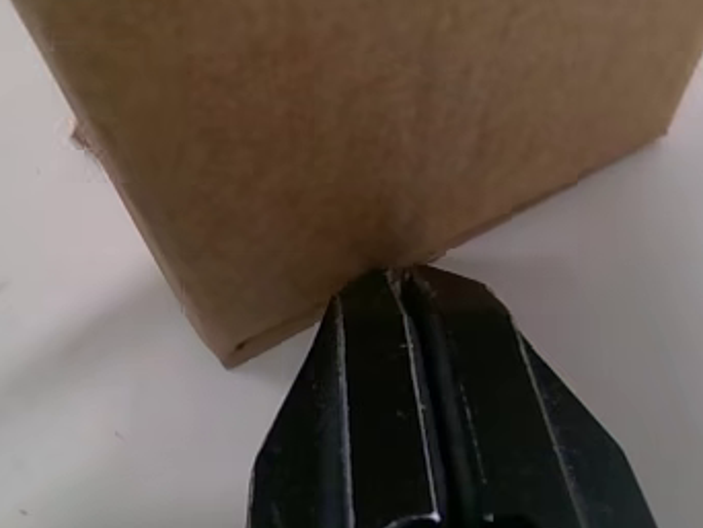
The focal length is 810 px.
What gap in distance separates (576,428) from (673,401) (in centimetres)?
3.3

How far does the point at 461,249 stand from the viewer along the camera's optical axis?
10.5 cm

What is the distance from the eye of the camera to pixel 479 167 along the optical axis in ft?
0.302

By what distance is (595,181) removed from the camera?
0.358 feet

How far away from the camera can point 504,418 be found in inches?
2.58

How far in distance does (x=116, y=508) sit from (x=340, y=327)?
0.119ft

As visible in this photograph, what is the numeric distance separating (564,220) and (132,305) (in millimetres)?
58

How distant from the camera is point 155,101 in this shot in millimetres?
60

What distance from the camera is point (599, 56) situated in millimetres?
87

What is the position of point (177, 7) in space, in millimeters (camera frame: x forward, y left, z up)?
(56, 12, 18)

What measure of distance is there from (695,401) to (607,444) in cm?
3.4

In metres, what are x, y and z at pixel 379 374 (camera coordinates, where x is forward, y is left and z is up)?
(0.071, -0.002, -0.010)

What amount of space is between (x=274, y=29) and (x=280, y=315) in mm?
43

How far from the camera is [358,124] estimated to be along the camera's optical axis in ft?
0.242

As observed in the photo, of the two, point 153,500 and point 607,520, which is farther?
point 153,500

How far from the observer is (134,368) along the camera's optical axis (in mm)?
101

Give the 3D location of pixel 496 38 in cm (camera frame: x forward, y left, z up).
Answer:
(7.5, -1.3, 2.1)

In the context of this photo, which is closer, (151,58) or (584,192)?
(151,58)

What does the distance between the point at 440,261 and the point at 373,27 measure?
44 millimetres

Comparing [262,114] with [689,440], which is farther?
[689,440]

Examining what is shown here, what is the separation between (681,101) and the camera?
11.7cm
